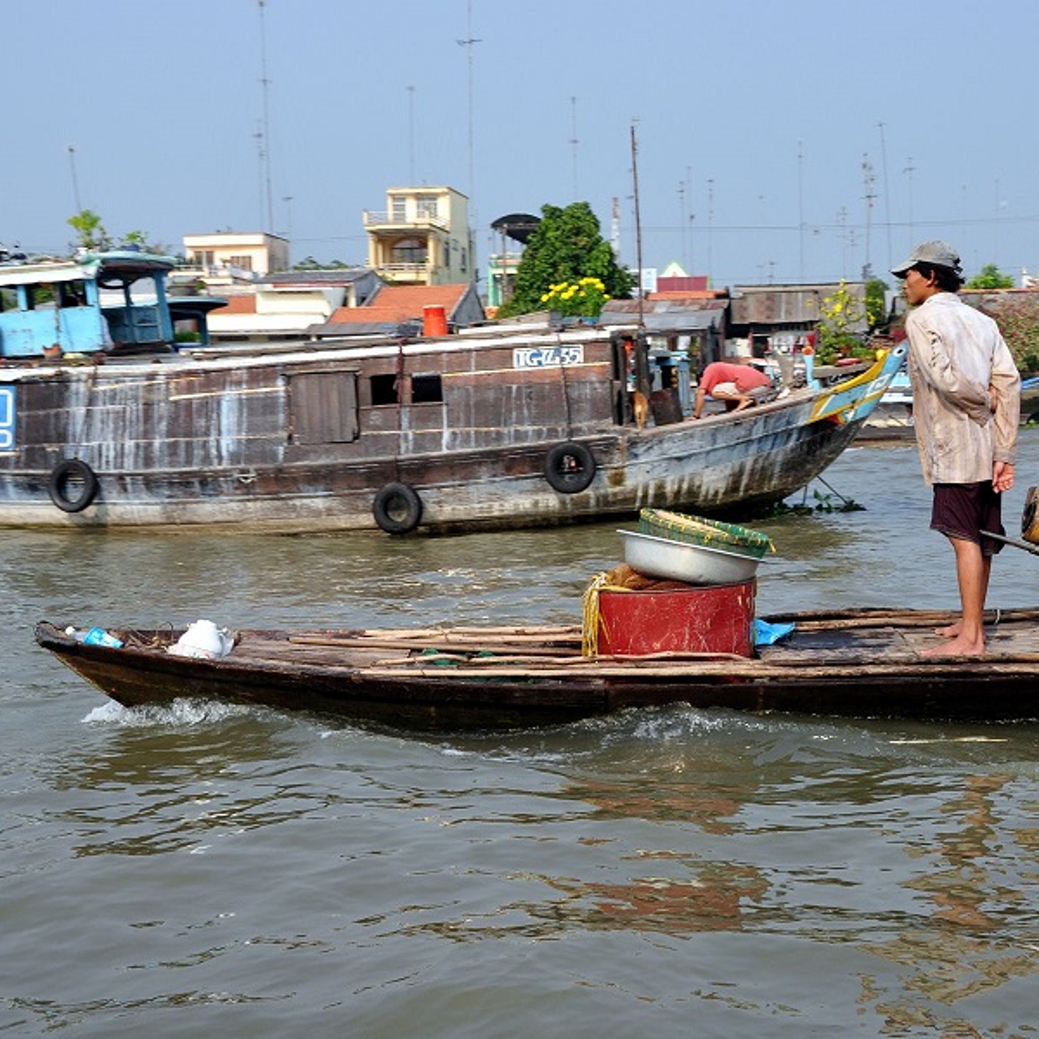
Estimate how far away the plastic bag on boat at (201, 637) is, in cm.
627.7
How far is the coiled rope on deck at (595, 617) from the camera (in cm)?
605.1
